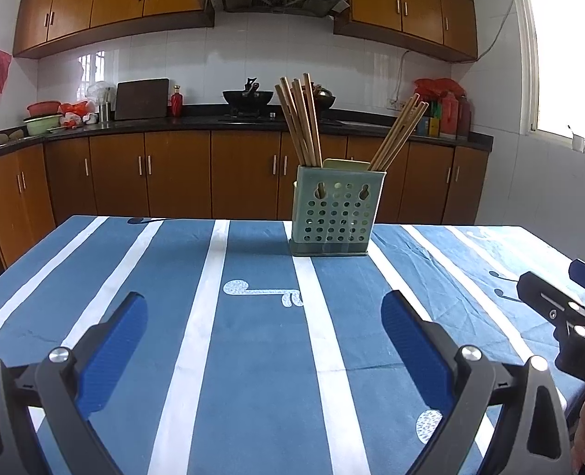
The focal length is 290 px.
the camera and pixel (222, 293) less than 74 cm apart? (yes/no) yes
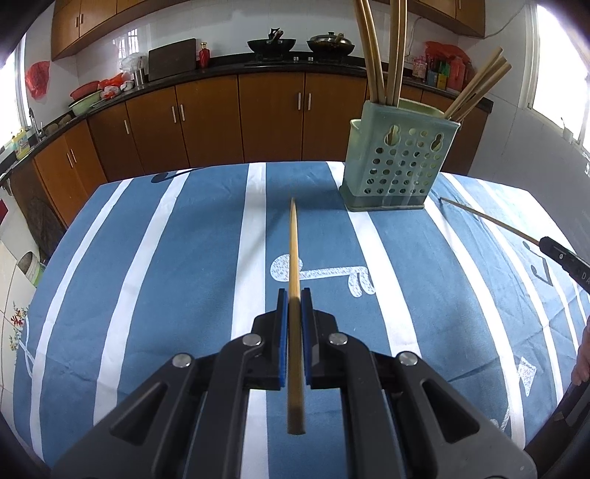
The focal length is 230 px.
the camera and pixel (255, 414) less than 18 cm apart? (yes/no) yes
